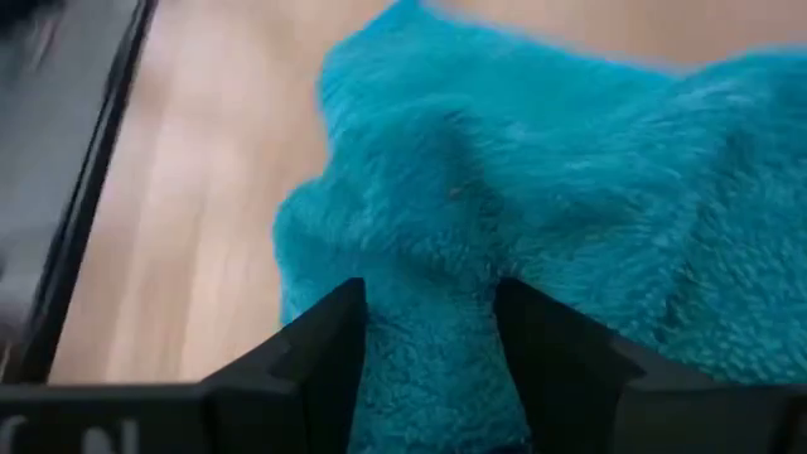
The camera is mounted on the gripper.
Q1. How far do the arm's fingertips sit from the teal cloth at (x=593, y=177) in centimetres?
A1. 4.9

